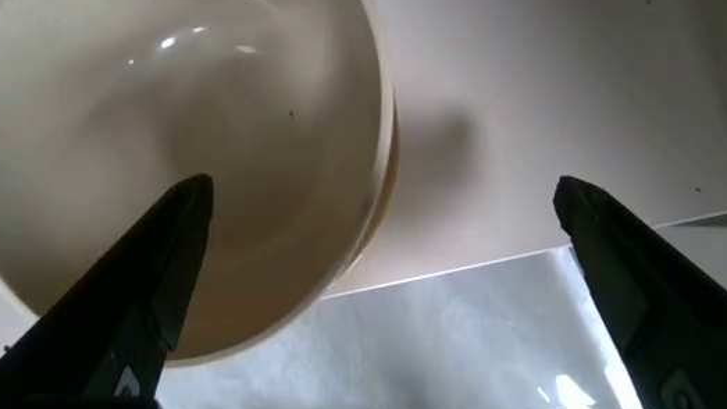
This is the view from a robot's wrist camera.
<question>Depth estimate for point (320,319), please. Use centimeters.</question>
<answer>That's 62.5 cm.</answer>
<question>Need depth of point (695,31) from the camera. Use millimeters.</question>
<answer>About 183 mm from the camera.</answer>
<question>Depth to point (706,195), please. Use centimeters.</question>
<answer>Looks like 18.7 cm.</answer>
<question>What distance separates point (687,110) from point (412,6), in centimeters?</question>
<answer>Straight line: 12.1 cm.</answer>
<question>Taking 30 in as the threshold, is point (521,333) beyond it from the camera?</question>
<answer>Nope</answer>
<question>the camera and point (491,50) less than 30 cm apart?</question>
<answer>Yep</answer>
